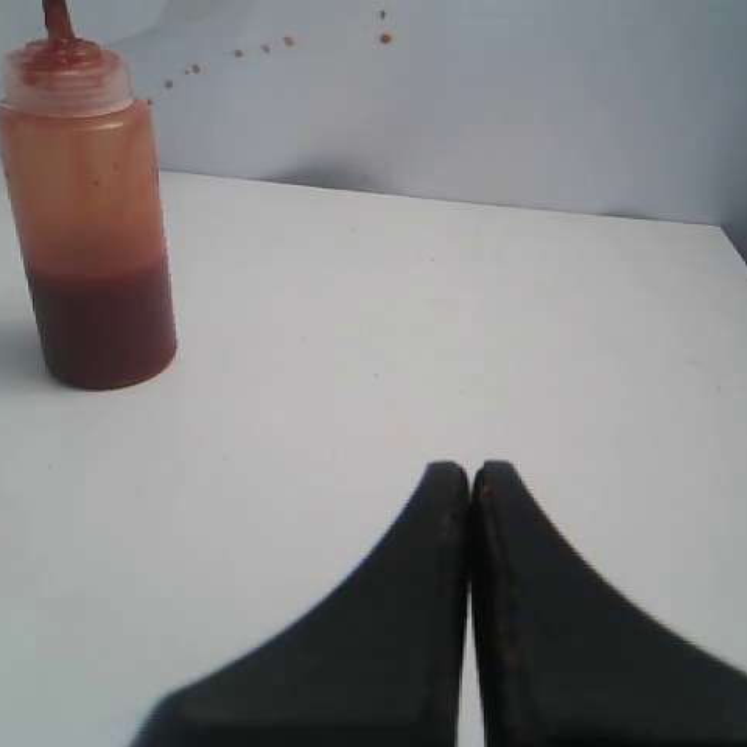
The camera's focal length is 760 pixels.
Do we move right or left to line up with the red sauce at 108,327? Left.
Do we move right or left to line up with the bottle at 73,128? Left.
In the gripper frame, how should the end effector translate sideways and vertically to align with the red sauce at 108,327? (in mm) Left by 186 millimeters, then down by 63 millimeters.
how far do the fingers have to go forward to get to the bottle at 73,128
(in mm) 275 millimeters.
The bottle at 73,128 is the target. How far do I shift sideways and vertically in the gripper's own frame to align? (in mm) Left by 178 millimeters, then up by 41 millimeters.
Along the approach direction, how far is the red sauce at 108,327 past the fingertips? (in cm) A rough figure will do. 29 centimeters.
